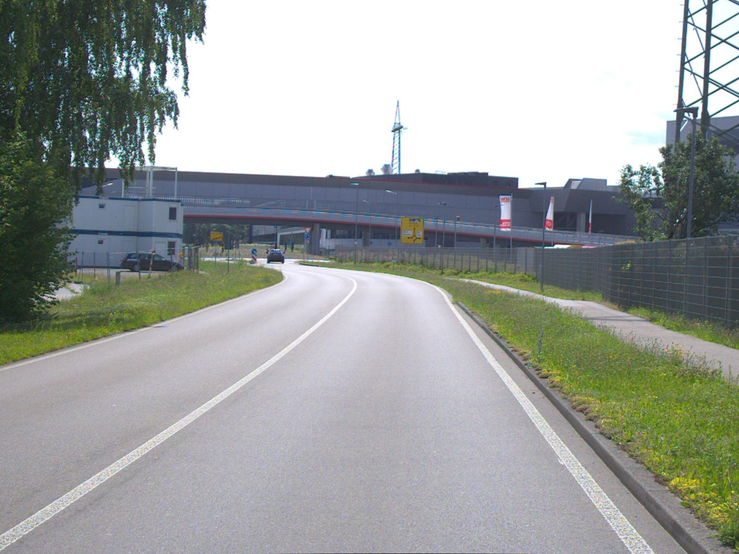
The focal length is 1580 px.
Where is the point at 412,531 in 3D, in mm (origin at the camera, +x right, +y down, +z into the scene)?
(233, 1381, 8649)

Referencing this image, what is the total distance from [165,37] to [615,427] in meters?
25.2

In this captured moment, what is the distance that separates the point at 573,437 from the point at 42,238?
64.0 feet

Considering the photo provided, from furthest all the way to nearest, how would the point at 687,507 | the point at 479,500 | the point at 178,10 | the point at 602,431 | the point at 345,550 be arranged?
the point at 178,10, the point at 602,431, the point at 479,500, the point at 687,507, the point at 345,550

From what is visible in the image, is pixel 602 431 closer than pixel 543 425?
Yes

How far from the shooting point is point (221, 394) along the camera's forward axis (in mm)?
17049

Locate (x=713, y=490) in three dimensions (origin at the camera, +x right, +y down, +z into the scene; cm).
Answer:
(199, 122, 911)

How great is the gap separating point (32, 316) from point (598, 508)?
23387 millimetres

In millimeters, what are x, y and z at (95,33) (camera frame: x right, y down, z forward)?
(-6658, -5875, 38574)

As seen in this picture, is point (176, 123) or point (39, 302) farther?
point (176, 123)

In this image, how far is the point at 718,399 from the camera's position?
1457 centimetres

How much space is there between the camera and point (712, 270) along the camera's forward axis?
111 feet

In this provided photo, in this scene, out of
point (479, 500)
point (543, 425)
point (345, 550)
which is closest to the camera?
point (345, 550)

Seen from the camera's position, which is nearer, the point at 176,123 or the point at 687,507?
the point at 687,507

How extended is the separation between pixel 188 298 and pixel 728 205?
1629 centimetres

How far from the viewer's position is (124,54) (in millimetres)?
35839

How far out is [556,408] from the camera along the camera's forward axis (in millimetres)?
15351

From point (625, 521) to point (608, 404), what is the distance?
5145 mm

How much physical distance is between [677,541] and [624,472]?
94.0 inches

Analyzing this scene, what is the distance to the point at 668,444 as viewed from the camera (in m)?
11.0

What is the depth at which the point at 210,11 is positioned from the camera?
129 ft

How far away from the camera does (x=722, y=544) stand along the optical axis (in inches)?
304

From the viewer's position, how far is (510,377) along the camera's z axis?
19.4 m
